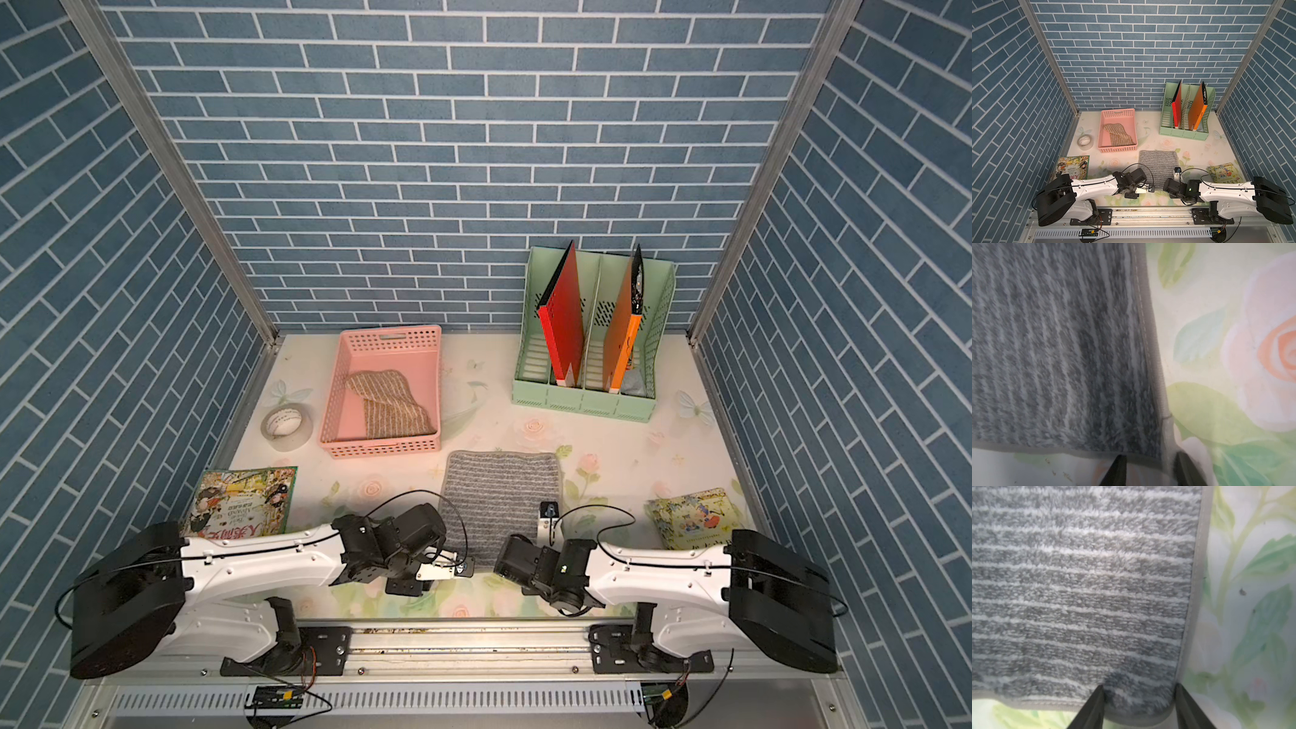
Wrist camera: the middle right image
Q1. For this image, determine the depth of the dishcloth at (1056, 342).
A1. 0.098 m.

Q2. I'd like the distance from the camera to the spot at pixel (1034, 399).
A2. 0.111 m.

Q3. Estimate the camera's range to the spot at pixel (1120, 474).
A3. 0.076 m.

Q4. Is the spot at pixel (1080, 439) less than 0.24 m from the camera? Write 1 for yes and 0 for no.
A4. 1

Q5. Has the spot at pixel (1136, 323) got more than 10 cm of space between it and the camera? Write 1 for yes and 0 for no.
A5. 0

